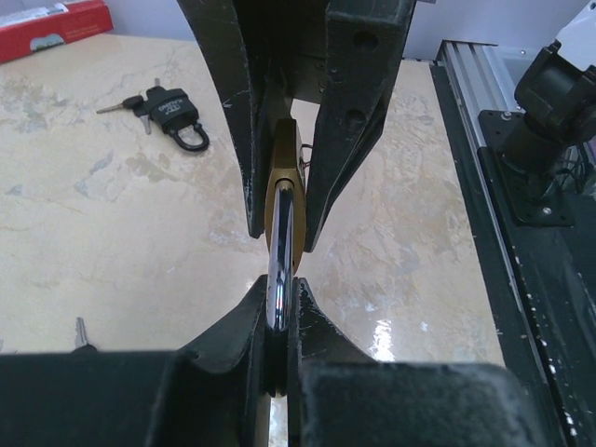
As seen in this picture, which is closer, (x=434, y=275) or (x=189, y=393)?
(x=189, y=393)

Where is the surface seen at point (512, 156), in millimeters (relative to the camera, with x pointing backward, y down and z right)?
(-452, -87, 262)

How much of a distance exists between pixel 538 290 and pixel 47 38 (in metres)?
0.75

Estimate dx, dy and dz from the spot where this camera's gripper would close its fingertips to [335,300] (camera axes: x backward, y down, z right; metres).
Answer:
(-0.208, 0.048, 0.039)

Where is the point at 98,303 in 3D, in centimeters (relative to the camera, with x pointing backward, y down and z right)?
(-33.9, 7.2, -19.4)

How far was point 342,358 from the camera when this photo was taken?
0.07 m

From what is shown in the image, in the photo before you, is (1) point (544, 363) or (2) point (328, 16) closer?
(2) point (328, 16)

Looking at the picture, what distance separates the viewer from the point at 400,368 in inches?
1.32

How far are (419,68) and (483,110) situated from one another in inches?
5.51

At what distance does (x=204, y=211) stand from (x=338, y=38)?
32.2 centimetres

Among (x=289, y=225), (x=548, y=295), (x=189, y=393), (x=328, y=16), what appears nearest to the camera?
(x=189, y=393)

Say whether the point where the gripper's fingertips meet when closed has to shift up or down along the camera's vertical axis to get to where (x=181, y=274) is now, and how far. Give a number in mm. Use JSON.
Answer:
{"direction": "down", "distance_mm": 23}

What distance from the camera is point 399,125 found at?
513mm

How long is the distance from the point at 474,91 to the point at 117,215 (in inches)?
21.17

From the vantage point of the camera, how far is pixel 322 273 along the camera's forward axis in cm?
37.2

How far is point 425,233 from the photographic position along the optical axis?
1.341 feet

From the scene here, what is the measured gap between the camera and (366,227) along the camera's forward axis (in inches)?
16.05

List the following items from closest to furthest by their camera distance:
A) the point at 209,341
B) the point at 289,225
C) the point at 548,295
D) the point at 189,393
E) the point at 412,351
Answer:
the point at 189,393, the point at 209,341, the point at 289,225, the point at 412,351, the point at 548,295

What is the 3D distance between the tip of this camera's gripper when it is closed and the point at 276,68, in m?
0.09

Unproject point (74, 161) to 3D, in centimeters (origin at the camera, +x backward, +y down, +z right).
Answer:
(-43.6, -7.9, -27.9)

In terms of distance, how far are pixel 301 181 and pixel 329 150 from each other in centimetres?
1.7

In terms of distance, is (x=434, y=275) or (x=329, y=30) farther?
(x=434, y=275)

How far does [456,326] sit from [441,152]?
0.797 ft

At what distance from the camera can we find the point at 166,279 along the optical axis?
357mm

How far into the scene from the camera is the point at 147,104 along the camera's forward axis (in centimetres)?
47.1

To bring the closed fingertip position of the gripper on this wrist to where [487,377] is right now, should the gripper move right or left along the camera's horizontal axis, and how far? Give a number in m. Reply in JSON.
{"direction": "right", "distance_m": 0.025}

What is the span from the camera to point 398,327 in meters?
0.34
